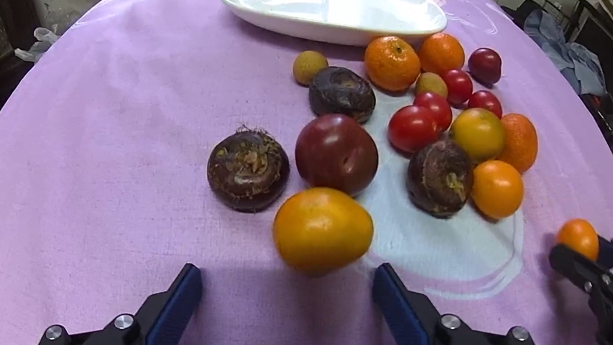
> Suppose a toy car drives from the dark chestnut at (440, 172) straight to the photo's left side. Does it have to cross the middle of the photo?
yes
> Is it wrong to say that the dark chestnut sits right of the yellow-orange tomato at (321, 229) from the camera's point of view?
no
